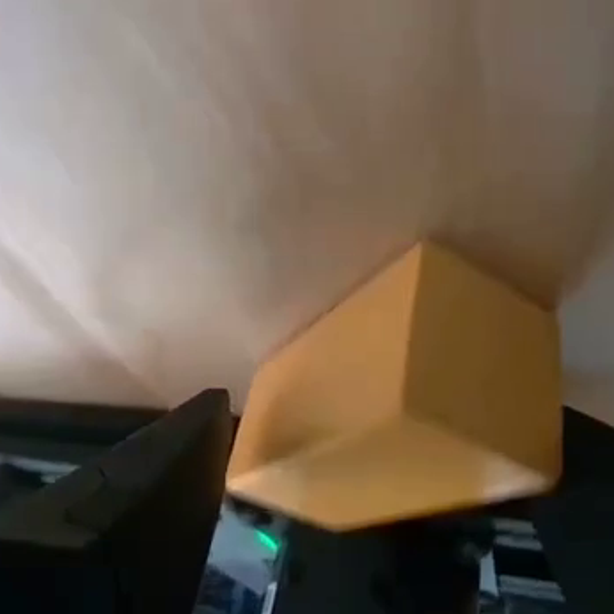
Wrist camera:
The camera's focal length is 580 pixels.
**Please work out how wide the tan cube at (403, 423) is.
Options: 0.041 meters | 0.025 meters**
0.041 meters

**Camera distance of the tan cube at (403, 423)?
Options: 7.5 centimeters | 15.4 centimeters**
7.5 centimeters

